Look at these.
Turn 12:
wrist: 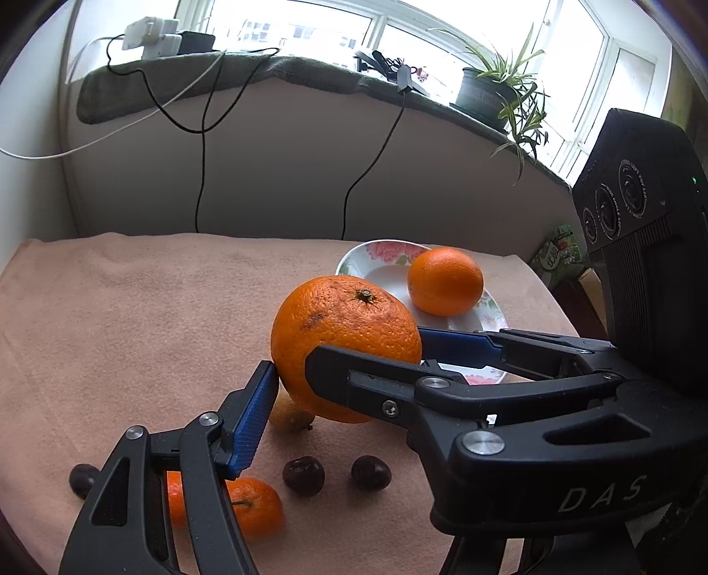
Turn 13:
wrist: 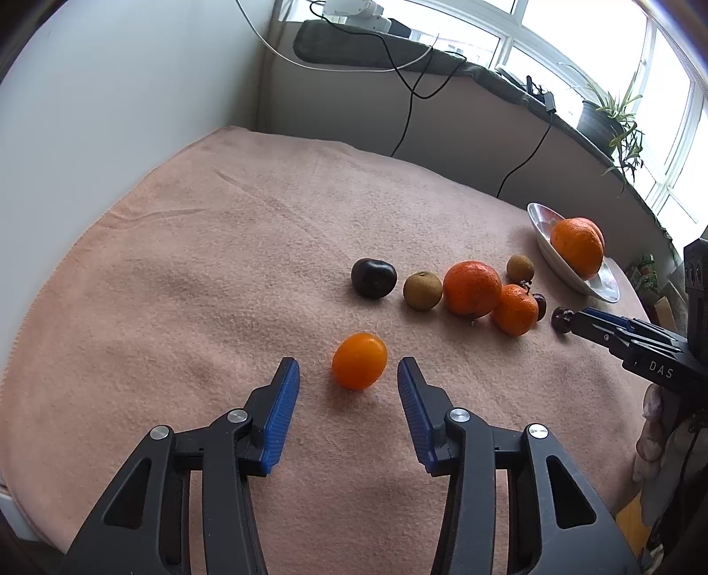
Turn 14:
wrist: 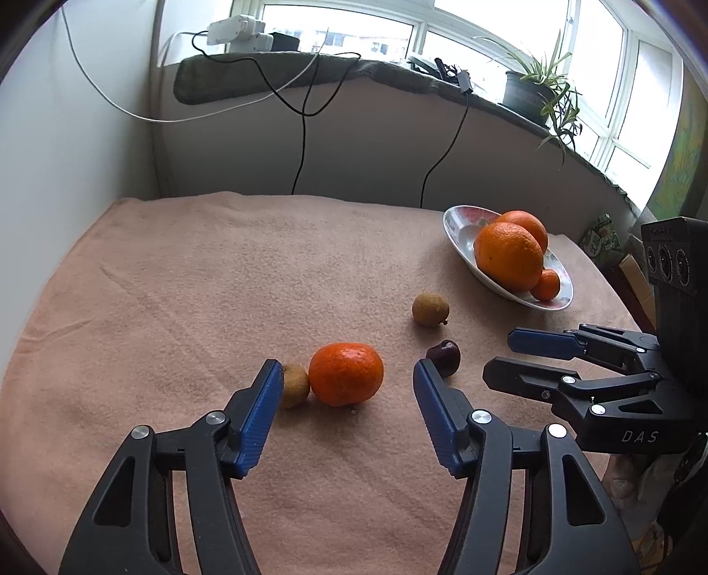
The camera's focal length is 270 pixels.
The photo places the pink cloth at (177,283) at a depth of 191 mm.
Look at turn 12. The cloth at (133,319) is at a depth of 166 mm.
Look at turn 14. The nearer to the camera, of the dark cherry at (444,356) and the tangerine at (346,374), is the tangerine.
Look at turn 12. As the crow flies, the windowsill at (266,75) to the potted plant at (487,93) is 424 mm.
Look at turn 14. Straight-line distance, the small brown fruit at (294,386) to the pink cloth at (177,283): 137 mm.
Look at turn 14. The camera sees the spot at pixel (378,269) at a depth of 242 mm.
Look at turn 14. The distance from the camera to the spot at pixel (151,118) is 294 mm.
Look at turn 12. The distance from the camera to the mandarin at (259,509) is 95 mm.
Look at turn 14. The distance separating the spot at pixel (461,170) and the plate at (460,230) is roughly 253 mm.
